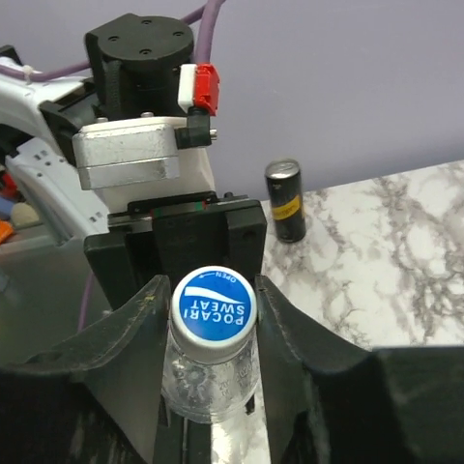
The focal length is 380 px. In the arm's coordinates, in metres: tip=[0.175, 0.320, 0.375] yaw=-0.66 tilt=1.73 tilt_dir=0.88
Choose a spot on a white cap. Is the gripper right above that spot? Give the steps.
White cap: pixel (213, 300)
Where the gripper would land: below the picture
Offset right in the picture ≈ 0.004 m
Offset up in the picture ≈ -0.020 m, after correcting for the viewing angle (in raw pixels, the point is above the landing spot)
Picture right, in the arm's axes = (cos(yaw), sin(yaw)) = (cos(-0.66), sin(-0.66)) = (0.790, -0.613)
Picture up, in the arm's axes = (-sin(yaw), cos(yaw)) = (0.613, 0.790)
Move = offset right × picture right + offset up × picture up = 0.004 × (0.790, -0.613) + (-0.020) × (0.613, 0.790) = (-0.009, -0.018) m
New position = tip + move = (0.175, 0.320) + (-0.009, -0.018) = (0.166, 0.302) m
Distance to move = √((-0.009)² + (-0.018)²) = 0.02012 m
Lined up (within 0.02 m)? 0.02012 ≥ 0.02, so no
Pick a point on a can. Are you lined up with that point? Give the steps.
Can: pixel (284, 181)
Where the gripper would land: below the picture
Offset right in the picture ≈ 0.054 m
Offset up in the picture ≈ 0.386 m
Picture right, in the arm's axes = (cos(yaw), sin(yaw)) = (cos(-0.66), sin(-0.66)) = (0.790, -0.613)
Picture up, in the arm's axes = (-sin(yaw), cos(yaw)) = (0.613, 0.790)
Move = offset right × picture right + offset up × picture up = 0.054 × (0.790, -0.613) + 0.386 × (0.613, 0.790) = (0.279, 0.272) m
New position = tip + move = (0.175, 0.320) + (0.279, 0.272) = (0.454, 0.592) m
Distance to move = √(0.279² + 0.272²) = 0.390 m
Lined up (within 0.02 m)? 0.390 ≥ 0.02, so no
